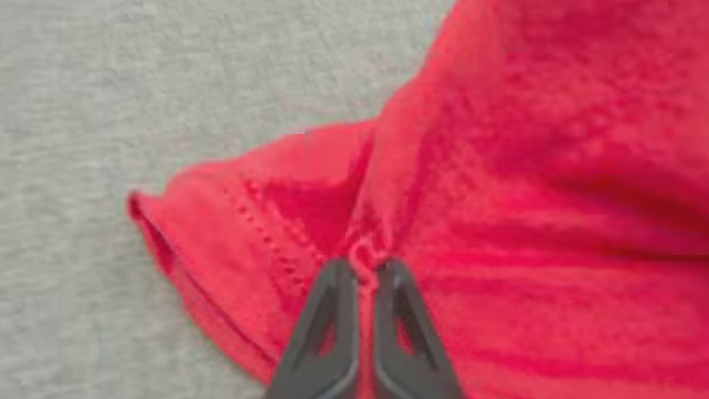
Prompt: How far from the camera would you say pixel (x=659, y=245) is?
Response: 0.110 m, roughly.

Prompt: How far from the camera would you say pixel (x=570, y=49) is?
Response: Roughly 0.107 m from the viewpoint.

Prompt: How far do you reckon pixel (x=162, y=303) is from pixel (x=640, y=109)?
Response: I'd say 0.087 m.

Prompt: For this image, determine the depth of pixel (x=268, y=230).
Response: Around 0.108 m.

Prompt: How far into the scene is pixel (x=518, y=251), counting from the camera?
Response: It's roughly 0.110 m from the lens.

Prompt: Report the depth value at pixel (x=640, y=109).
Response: It's 0.106 m away.

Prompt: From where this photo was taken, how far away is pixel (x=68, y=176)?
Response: I'd estimate 0.120 m.

